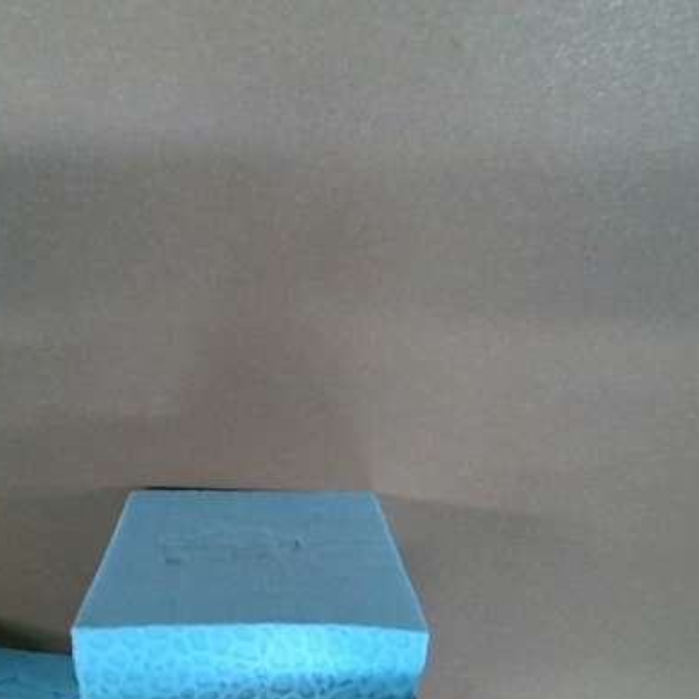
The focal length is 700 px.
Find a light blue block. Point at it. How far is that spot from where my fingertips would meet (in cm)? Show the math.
Where the fingertips would meet: at (254, 689), depth ≈ 16.4 cm
Light blue block: at (249, 635), depth ≈ 11.5 cm
Ahead = object depth − fingertip depth = 11.5 − 16.4 = -4.9 cm
Right of the fingertips ≈ 0.2 cm
Down from the fingertips ≈ -2.7 cm
Distance = √(ahead² + right² + down²) = √((-4.9)² + 0.2² + (-2.7)²) = 5.6 cm
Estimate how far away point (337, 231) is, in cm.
14.5
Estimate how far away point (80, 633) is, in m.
0.112
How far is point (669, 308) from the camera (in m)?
0.149
